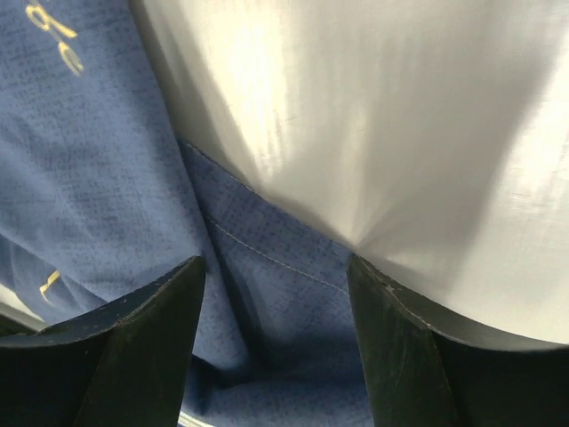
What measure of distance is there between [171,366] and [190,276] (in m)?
0.032

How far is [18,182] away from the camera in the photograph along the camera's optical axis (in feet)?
0.553

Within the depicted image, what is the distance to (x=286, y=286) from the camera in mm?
150

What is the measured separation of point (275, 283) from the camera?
0.493 ft

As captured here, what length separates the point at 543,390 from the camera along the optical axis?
45 mm

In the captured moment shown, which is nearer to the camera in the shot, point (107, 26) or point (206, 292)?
point (107, 26)

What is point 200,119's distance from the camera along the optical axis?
0.139 meters

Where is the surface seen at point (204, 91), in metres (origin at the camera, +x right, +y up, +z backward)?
(-0.030, 0.047, -0.131)

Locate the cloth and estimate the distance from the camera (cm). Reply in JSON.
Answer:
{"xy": [89, 179], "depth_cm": 14.5}

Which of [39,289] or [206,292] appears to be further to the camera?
[39,289]

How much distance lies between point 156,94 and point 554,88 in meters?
0.122

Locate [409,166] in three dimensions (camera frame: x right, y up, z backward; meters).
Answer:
(0.041, 0.016, -0.113)

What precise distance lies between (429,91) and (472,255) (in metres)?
0.059

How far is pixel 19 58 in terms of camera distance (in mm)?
137

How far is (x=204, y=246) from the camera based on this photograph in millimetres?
143

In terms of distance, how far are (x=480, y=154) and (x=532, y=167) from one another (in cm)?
1.4

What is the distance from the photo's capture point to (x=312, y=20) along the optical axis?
101 mm

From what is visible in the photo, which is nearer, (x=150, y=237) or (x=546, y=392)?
(x=546, y=392)
